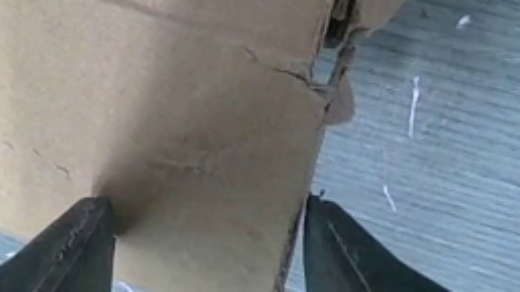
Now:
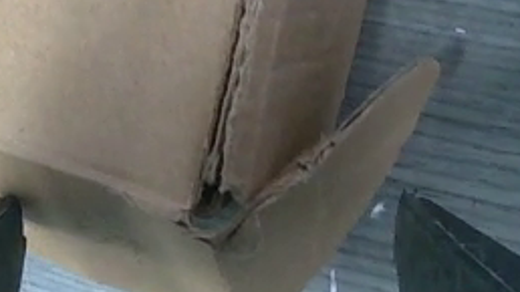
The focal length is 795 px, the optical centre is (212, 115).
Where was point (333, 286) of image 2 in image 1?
[416, 90]
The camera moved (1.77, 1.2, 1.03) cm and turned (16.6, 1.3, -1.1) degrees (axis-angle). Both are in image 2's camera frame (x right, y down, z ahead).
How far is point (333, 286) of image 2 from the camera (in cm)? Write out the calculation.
Same point in image 1: (416, 90)
Lens distortion: small
With the camera's turn undone = (416, 90) rotated by (-16.6, -1.3, 1.1) degrees = (402, 328)
Disparity in x = 402 − 333 = 69 px
Pixels from centre = 402 − 212 = 190 px
Depth = (focal length × move right − pixels from centre × move ahead) / disparity = (795 × 1.77 − 190 × 1.03) / 69 = (1407.15 − 195.7) / 69 = 1211.45 / 69 = 17.6 cm
